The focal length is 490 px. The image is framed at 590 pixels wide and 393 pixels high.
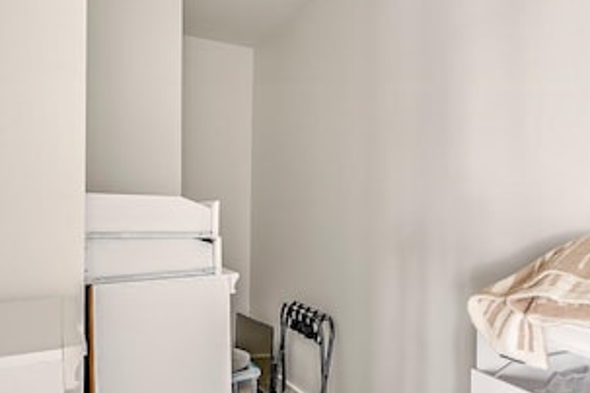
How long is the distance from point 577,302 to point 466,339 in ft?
2.69

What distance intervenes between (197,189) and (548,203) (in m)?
2.72

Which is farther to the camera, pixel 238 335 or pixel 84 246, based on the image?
pixel 238 335

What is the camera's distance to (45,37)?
1.35 metres

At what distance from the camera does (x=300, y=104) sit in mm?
3039

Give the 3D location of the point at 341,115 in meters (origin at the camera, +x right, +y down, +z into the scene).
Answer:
(0.26, -0.42, 2.54)

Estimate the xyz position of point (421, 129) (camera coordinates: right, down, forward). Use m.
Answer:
(0.52, -0.27, 1.89)

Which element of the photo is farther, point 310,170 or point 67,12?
point 310,170

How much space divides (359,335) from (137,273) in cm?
116

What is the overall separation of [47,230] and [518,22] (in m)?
1.43

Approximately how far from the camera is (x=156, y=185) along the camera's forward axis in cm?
270

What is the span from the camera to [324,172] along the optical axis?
2.74 metres

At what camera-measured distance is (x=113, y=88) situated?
263cm

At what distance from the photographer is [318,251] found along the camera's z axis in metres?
2.80

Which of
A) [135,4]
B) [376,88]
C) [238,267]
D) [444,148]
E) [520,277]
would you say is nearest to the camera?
[520,277]

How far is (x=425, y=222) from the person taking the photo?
1.87m

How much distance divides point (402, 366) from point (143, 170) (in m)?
1.60

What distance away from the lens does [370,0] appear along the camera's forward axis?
2268 mm

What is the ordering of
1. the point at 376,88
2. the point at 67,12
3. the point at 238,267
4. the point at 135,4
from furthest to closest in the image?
1. the point at 238,267
2. the point at 135,4
3. the point at 376,88
4. the point at 67,12

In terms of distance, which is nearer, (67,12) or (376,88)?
(67,12)

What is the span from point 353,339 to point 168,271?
1.11 meters

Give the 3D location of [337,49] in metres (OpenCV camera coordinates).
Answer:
(0.25, -0.77, 2.59)

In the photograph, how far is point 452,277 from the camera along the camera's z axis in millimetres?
1698
